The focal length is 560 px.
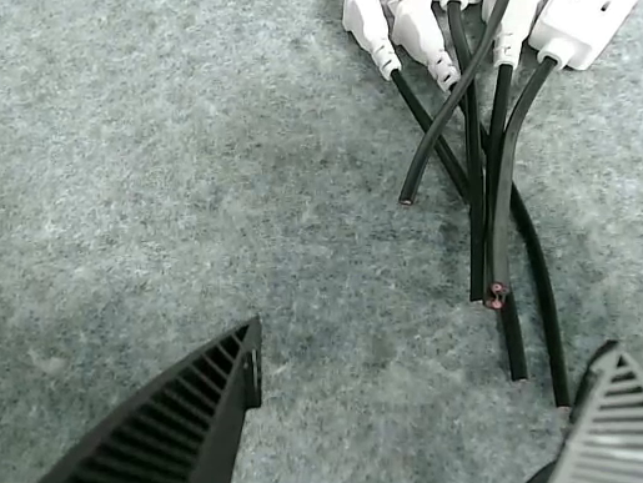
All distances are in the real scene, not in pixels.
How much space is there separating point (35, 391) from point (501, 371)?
0.500ft

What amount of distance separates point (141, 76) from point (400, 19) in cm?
10.8

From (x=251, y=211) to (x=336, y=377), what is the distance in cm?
6.8

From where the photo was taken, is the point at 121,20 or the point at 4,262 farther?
the point at 121,20

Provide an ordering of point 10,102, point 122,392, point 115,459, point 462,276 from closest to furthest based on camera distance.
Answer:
1. point 115,459
2. point 122,392
3. point 462,276
4. point 10,102

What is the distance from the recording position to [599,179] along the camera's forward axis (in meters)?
0.219

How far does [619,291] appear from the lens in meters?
0.201

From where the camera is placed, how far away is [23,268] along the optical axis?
196 mm

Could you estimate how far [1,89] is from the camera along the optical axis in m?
0.227

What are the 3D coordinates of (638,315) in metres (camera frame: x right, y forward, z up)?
(0.108, 0.198, -0.025)

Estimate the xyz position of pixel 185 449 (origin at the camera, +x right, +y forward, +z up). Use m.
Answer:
(-0.022, 0.088, -0.033)

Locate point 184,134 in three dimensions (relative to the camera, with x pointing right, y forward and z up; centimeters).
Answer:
(-5.4, 22.2, 4.2)

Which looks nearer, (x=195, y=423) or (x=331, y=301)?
(x=195, y=423)

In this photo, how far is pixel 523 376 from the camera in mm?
183

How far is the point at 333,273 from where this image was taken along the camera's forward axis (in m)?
0.199

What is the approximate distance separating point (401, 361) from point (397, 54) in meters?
0.128

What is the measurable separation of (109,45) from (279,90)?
0.076 metres

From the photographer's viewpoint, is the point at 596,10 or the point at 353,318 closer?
the point at 353,318

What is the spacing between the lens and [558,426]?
0.601 feet

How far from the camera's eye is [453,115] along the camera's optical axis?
22.9 centimetres

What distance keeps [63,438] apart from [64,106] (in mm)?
130

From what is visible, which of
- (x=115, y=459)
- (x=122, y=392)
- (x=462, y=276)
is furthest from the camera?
(x=462, y=276)

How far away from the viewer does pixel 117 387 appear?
180 millimetres
